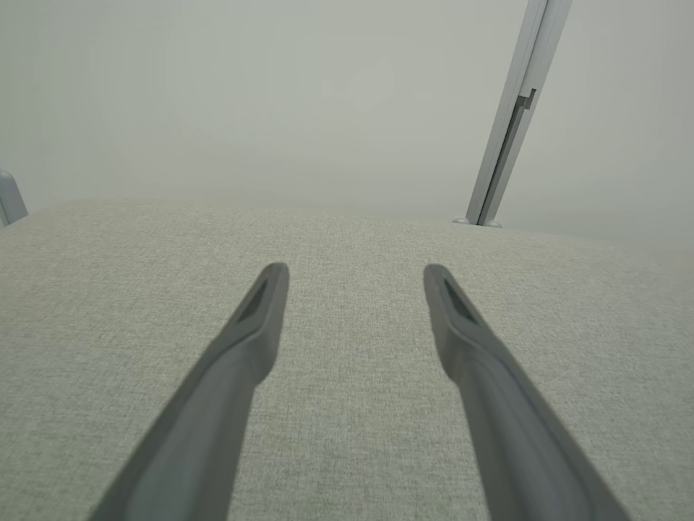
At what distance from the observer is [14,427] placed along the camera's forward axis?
0.609 ft

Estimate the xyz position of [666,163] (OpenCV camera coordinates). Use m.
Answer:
(0.632, -0.191, 0.646)

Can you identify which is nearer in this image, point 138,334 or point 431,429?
point 431,429

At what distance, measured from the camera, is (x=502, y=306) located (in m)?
0.287

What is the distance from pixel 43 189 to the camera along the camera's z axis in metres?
0.777

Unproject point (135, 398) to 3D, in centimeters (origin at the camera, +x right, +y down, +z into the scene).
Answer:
(-11.9, 7.8, 20.5)

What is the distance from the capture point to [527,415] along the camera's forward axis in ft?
0.197

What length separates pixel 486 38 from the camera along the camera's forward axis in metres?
0.559

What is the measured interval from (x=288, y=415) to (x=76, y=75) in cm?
76.3

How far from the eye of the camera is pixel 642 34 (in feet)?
1.753

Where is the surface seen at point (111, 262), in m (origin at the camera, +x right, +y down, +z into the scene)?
(-0.203, 0.001, 0.314)

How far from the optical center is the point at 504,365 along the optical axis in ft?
0.227

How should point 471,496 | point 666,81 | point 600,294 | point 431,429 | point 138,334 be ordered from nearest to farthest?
point 471,496, point 431,429, point 138,334, point 600,294, point 666,81

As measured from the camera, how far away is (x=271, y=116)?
0.656 m

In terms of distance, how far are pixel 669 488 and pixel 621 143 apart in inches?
26.57

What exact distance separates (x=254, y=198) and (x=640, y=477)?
2.340 ft

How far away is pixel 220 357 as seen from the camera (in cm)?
7.5

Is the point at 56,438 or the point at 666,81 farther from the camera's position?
the point at 666,81

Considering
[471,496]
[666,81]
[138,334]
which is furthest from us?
[666,81]

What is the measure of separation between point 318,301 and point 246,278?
2.60 inches

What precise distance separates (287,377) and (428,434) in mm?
89

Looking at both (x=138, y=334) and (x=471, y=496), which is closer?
(x=471, y=496)

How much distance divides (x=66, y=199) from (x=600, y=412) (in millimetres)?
989
